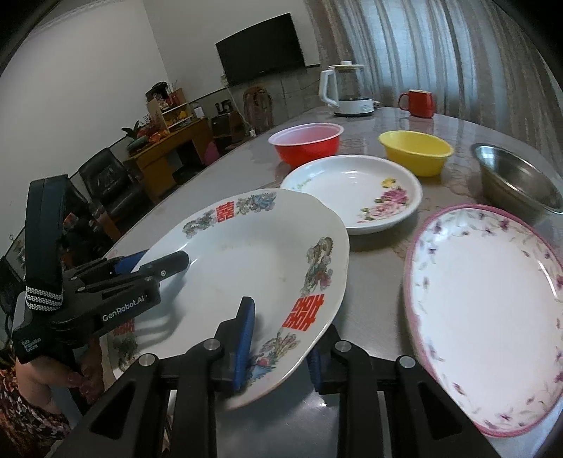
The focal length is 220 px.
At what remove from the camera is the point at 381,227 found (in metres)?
0.157

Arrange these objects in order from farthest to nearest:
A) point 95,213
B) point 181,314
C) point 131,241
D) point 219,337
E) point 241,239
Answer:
point 95,213, point 131,241, point 241,239, point 181,314, point 219,337

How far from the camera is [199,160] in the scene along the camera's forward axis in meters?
2.667

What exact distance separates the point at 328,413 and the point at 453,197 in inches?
10.33

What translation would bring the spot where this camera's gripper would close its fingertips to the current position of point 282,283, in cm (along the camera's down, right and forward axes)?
(-1.1, 0.3, 1.8)

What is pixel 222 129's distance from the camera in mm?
2311

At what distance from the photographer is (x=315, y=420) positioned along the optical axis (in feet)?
0.305

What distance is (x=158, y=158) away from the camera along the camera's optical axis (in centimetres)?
214.8

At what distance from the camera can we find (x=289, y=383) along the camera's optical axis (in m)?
0.114

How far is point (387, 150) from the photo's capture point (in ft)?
0.807

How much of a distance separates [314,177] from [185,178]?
2.866 m

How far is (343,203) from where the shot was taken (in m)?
0.221

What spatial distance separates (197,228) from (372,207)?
0.179 m

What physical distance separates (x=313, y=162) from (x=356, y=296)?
17.9cm

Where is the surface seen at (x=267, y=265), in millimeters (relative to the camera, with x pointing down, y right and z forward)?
(16, -7, 168)

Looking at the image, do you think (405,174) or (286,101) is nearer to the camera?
(405,174)

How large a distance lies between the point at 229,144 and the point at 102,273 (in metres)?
2.516

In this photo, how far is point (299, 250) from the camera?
150mm

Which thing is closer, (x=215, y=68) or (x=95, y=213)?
(x=95, y=213)

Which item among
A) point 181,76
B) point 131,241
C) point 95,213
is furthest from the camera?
point 181,76

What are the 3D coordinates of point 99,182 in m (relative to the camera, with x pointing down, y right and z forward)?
(-0.739, -2.080, 1.800)

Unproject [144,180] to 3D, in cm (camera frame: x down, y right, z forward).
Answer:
(-75.2, -154.2, 209.1)

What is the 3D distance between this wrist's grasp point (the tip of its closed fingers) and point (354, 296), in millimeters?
59

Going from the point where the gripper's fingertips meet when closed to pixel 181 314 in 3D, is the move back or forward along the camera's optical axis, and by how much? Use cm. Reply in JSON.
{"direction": "forward", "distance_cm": 3.0}

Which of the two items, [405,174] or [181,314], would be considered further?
[405,174]

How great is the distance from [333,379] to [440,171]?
0.300 m

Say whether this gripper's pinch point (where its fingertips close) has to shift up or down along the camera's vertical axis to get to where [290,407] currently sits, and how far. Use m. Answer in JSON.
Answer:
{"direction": "down", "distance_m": 0.061}
